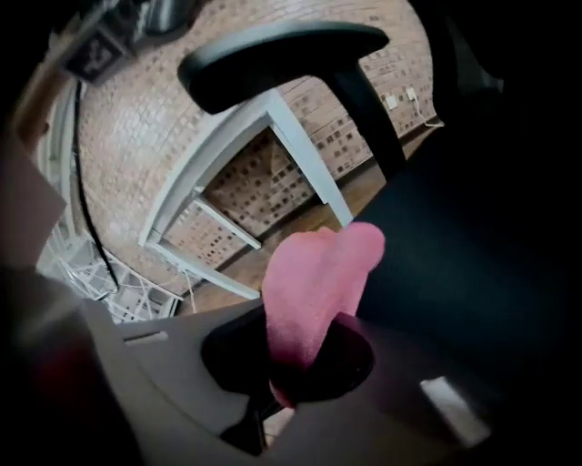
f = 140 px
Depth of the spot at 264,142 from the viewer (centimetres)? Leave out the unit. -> 77
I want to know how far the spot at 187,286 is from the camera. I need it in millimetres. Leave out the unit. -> 1498
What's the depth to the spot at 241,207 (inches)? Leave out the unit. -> 40
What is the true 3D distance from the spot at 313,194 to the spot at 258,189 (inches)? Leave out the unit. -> 16
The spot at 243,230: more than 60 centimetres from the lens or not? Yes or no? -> Yes.
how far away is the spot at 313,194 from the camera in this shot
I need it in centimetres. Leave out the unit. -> 105
